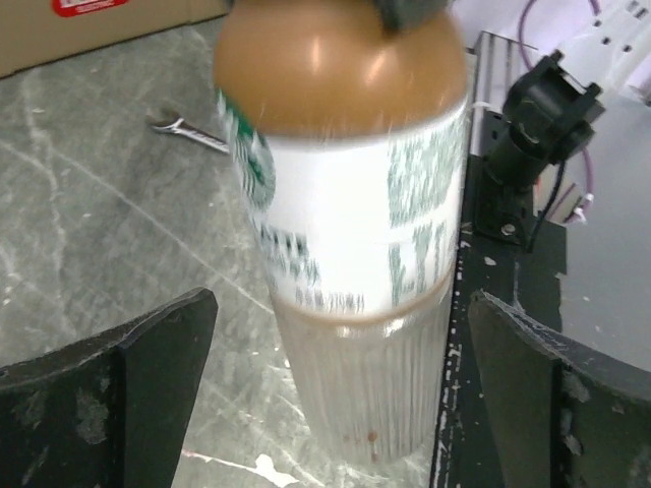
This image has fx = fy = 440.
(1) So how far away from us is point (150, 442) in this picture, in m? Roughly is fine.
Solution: It's about 0.11 m away.
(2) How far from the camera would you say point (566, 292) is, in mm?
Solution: Point (566, 292) sits about 444 mm away.
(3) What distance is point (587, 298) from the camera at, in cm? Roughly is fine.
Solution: I'd say 44 cm.
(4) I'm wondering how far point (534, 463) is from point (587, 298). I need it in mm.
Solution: Best guess: 425 mm.
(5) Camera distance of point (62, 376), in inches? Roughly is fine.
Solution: Looks like 3 in.
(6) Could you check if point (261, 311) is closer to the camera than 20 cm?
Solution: No.
